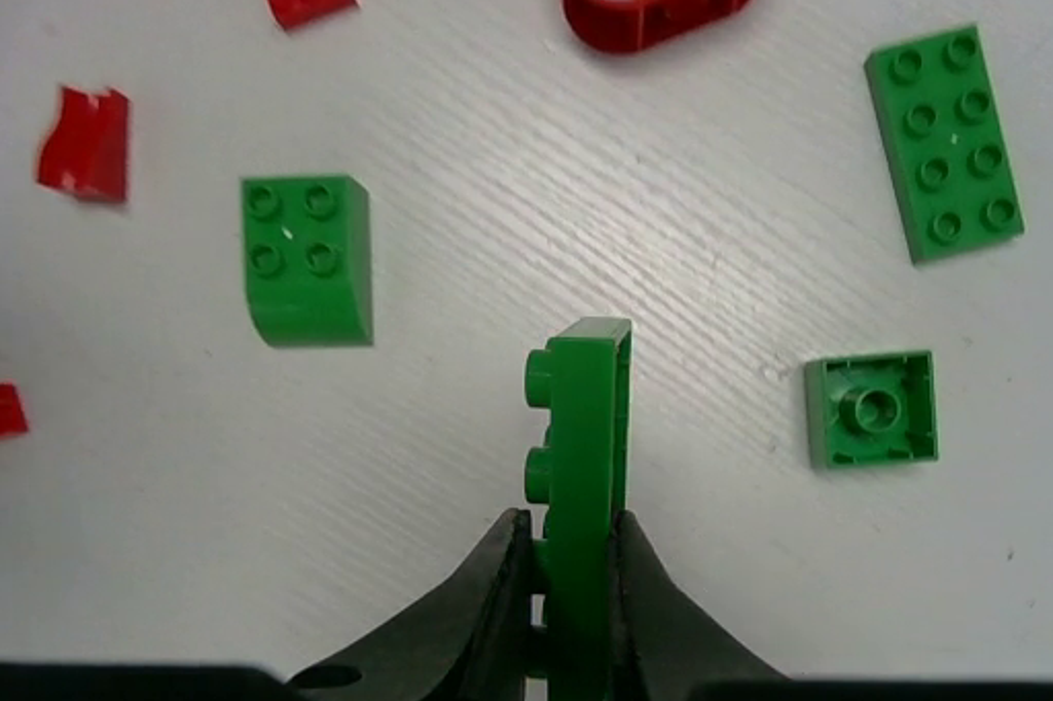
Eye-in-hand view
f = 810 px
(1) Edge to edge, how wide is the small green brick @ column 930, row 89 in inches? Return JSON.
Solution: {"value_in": 1.3}
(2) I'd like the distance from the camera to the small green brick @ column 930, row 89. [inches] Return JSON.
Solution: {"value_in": 9.3}
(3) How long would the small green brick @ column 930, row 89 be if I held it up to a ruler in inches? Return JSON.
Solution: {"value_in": 2.5}
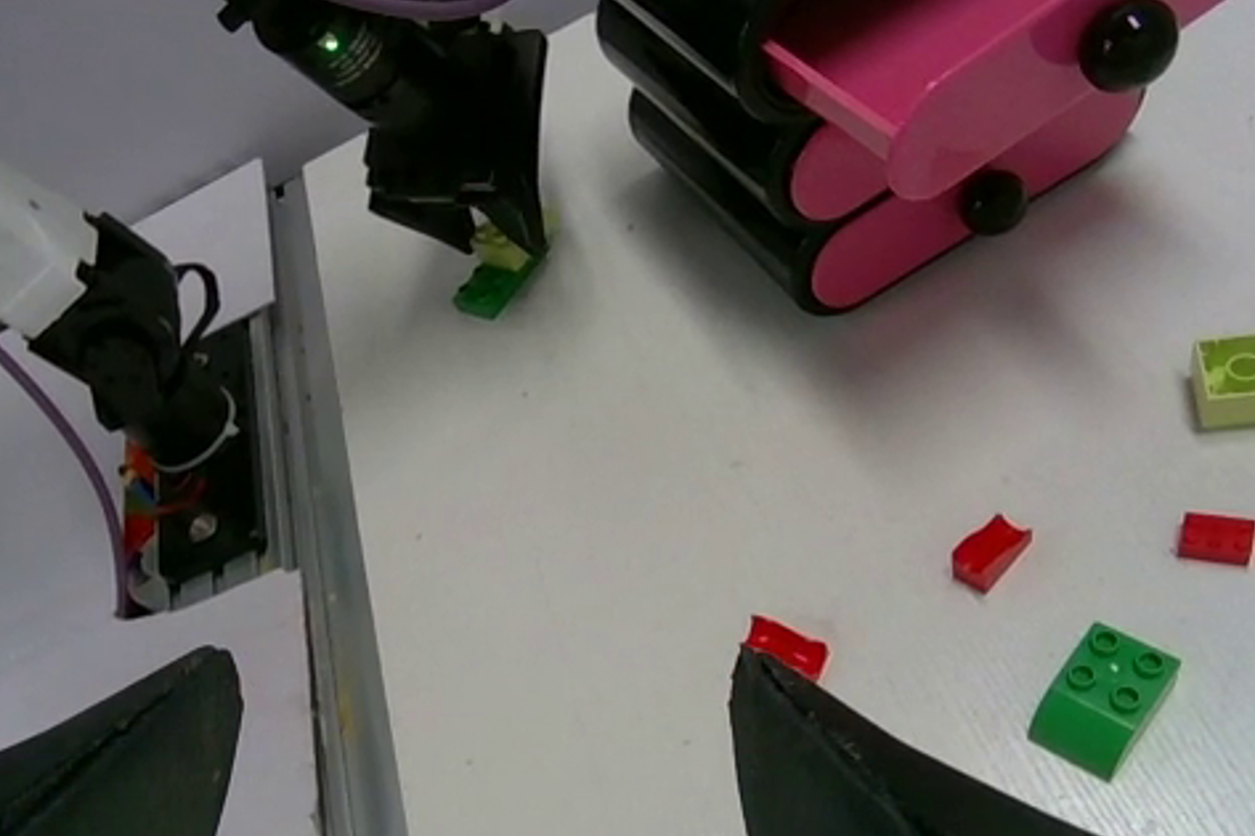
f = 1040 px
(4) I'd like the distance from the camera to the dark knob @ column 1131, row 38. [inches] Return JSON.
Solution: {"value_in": 13.7}
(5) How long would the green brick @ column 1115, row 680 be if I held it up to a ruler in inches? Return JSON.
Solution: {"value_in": 1.9}
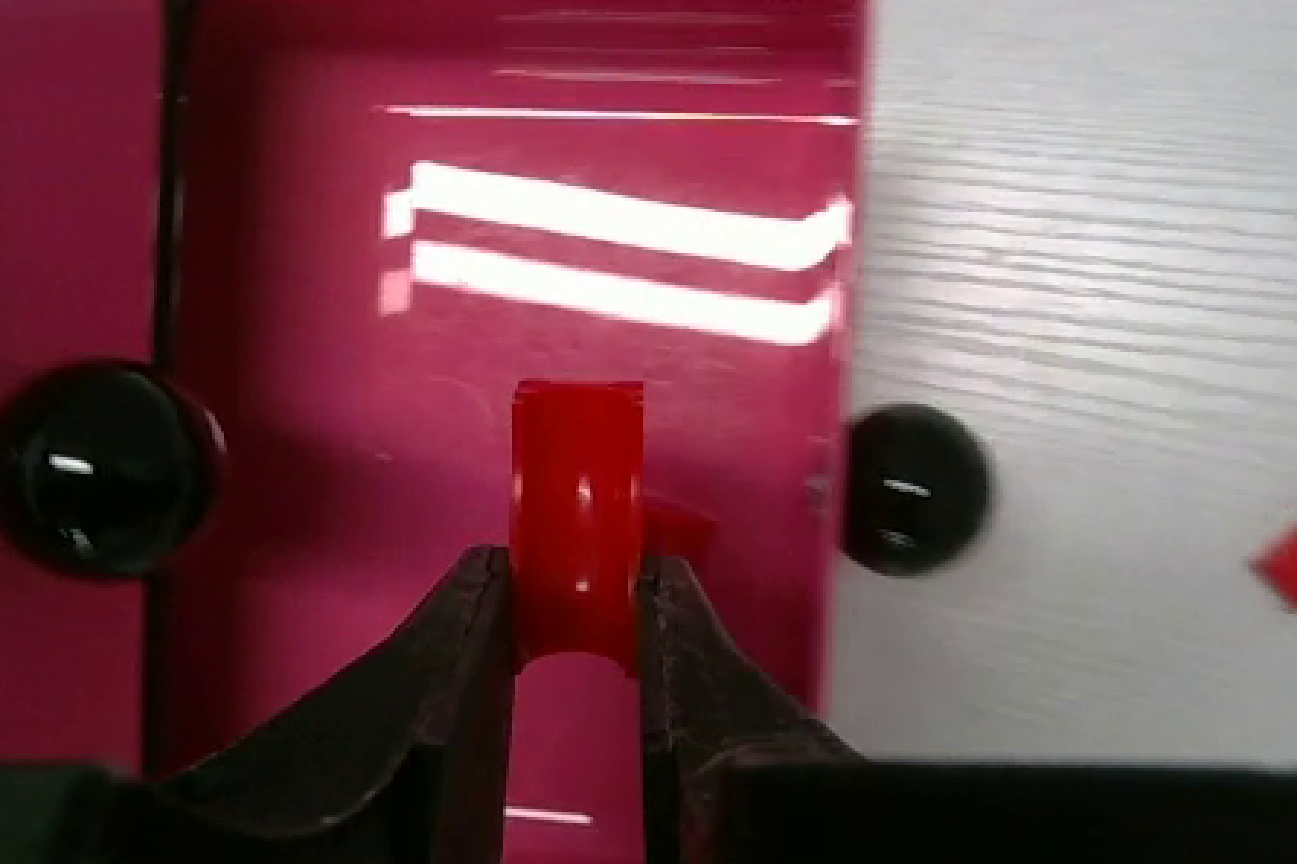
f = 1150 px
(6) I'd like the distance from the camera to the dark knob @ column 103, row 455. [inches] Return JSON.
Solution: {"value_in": 5.7}
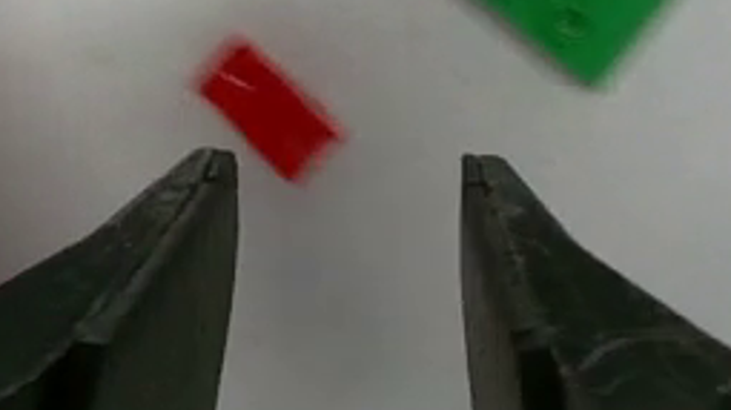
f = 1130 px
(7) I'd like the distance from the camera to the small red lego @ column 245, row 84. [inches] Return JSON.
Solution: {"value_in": 10.2}
